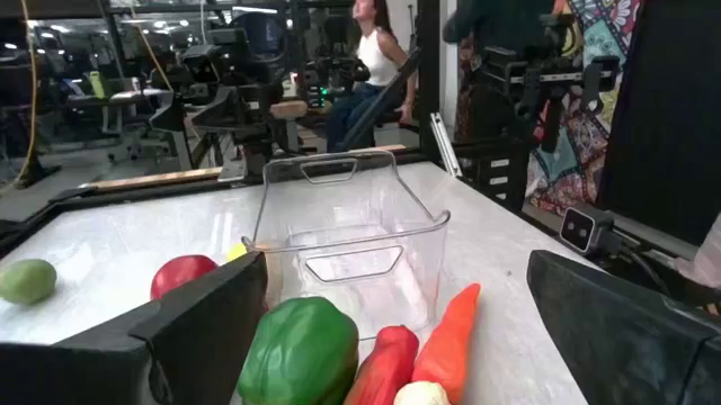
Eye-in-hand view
- vertical offset of the pepper at (x=300, y=354) from the tool axis in the end effector's frame? Answer in a sentence.
- From the hand camera's perspective, the pepper at (x=300, y=354) is offset from the gripper centerline by 11.2 cm down.
- Looking down the gripper's axis, how far ahead of the tips is the pepper at (x=300, y=354)? Answer in a sentence.
- Projected onto the approach axis, the distance from the fingertips to the pepper at (x=300, y=354) comes to 8.7 cm.
- Where does the pepper at (x=300, y=354) sit, left or right, with respect to the gripper? Answer in a sentence.
- To center on the pepper at (x=300, y=354), the arm must translate left.
